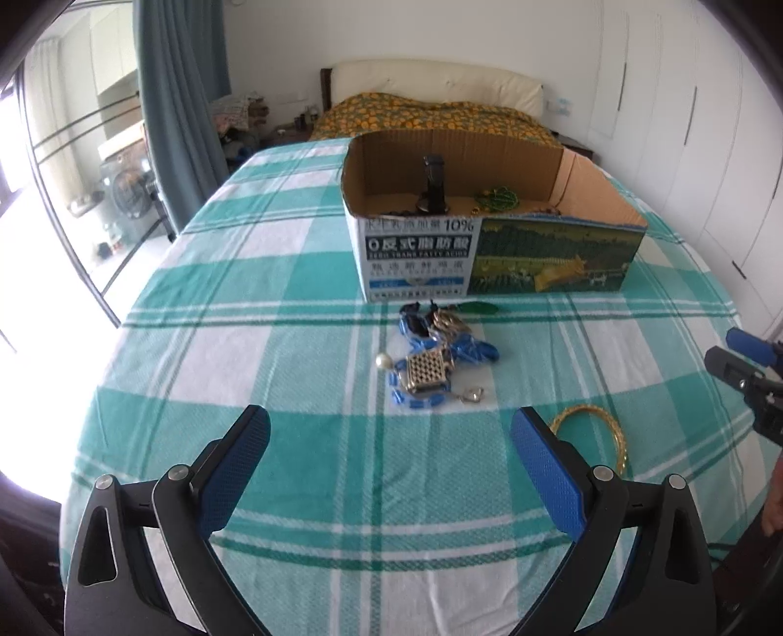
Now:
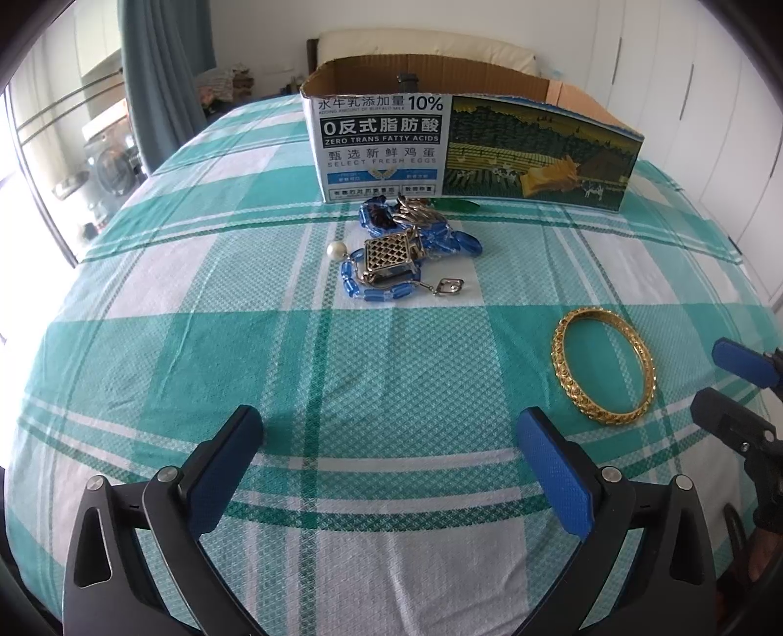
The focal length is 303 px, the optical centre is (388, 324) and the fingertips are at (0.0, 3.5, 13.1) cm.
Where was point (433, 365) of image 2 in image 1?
[459, 459]
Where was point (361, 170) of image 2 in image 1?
[400, 278]
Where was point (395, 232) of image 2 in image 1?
[431, 347]
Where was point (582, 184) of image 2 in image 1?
[588, 276]
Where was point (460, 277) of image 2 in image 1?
[481, 385]
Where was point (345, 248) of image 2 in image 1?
[390, 360]
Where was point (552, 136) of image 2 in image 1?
[565, 242]
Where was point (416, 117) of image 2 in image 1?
[450, 237]
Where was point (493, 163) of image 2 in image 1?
[511, 269]
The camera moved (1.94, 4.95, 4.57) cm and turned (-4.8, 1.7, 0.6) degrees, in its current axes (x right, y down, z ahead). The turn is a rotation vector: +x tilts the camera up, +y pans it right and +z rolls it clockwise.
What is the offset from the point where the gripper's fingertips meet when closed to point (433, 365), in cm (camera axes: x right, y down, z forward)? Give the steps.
Match in image 1: (459, 459)
Lens distortion: too large to triangulate
Depth by eye ~ 12.7 cm
Right of the camera = (x - centre x) * depth / focal length = (433 - 388) * 12.7 / 303 = 1.9 cm
Down from the camera = (y - centre y) * depth / focal length = (365 - 324) * 12.7 / 303 = 1.7 cm
From the fingertips = (right, down, depth) - fingertips = (1.9, 1.7, 12.7) - (0.0, 3.5, 13.1) = (1.9, -1.8, -0.4) cm
Between the fingers? maybe
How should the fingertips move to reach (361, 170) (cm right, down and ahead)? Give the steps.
Match in image 1: (400, 278)
Lens distortion: too large to triangulate
Depth by eye ~ 18.5 cm
Right of the camera ~ -1.8 cm
Down from the camera ~ -10.4 cm
From the fingertips = (right, down, depth) - fingertips = (-1.8, -10.4, 18.5) - (0.0, 3.5, 13.1) = (-1.8, -13.9, 5.4) cm
Between the fingers? no
